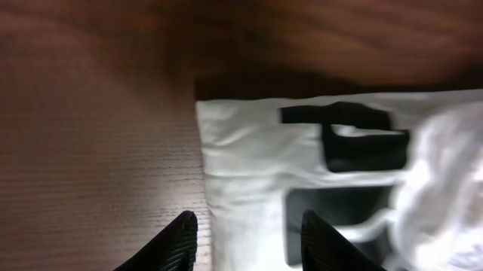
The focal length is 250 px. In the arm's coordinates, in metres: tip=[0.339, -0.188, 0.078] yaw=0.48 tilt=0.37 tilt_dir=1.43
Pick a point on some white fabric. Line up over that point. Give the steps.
White fabric: pixel (262, 156)
Going straight down, the gripper lands at: (221, 176)
Error right in the image ≈ 0.024 m
Error up in the image ≈ 0.012 m
Image right, in the arm's axes = (cos(yaw), sin(yaw)) = (cos(0.48), sin(0.48)) = (0.887, 0.462)
Image up, in the arm's axes = (-sin(yaw), cos(yaw)) = (-0.462, 0.887)
Move = error right × image right + error up × image up = 0.024 × (0.887, 0.462) + 0.012 × (-0.462, 0.887) = (0.016, 0.022) m
New position = tip + move = (0.339, -0.188) + (0.016, 0.022) = (0.355, -0.166) m
Length of the move = √(0.016² + 0.022²) = 0.027 m
Lined up already (within 0.02 m)? 0.027 ≥ 0.02, so no
